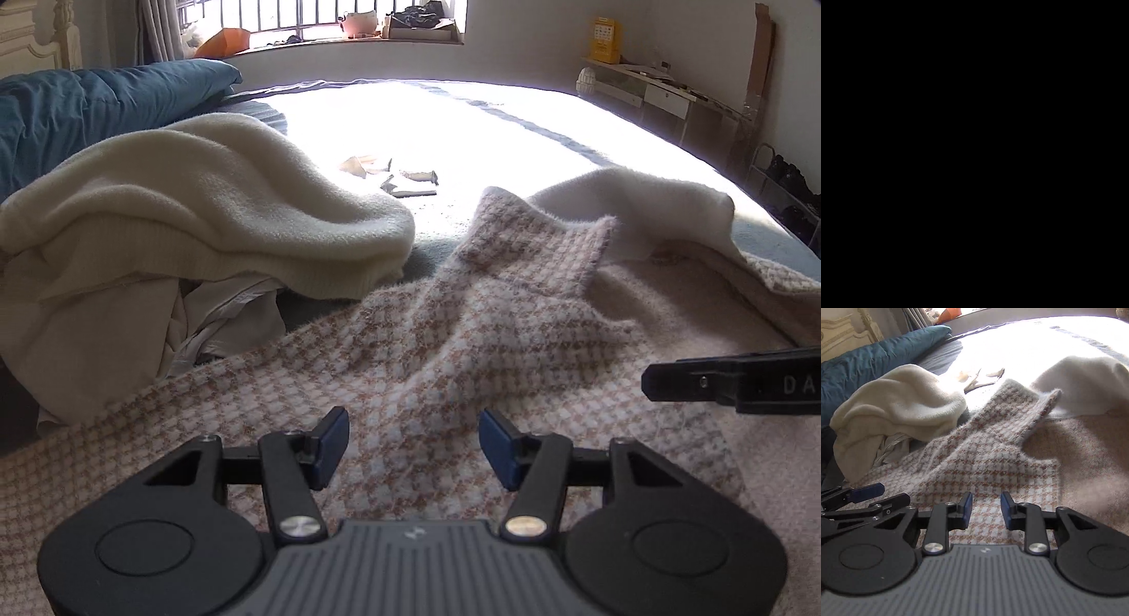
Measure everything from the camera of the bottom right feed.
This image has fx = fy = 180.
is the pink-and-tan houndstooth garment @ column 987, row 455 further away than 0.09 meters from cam Yes
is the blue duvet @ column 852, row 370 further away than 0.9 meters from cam No
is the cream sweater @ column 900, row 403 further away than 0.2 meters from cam Yes
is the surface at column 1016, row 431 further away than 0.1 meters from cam Yes
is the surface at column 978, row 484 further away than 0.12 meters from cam Yes
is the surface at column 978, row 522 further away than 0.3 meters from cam No
